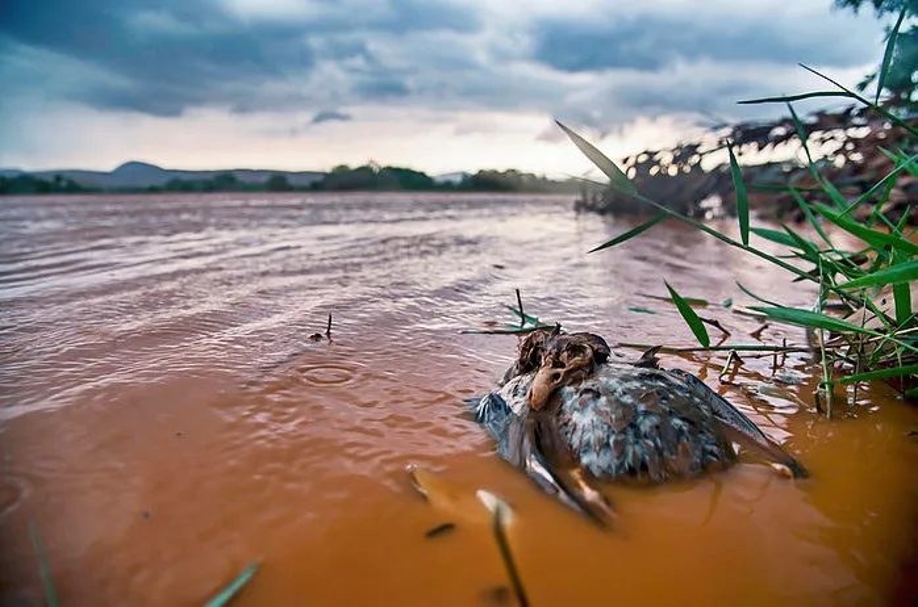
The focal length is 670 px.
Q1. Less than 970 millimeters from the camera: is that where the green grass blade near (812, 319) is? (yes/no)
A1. yes

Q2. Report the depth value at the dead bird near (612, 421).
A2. Depth: 50.1 centimeters.

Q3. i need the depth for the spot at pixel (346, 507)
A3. Looks like 45.7 centimeters.

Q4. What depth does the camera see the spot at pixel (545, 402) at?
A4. It's about 53.9 centimeters away.

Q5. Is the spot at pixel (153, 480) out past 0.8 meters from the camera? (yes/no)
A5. no

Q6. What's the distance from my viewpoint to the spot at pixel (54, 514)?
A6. I'd estimate 43.7 centimeters.

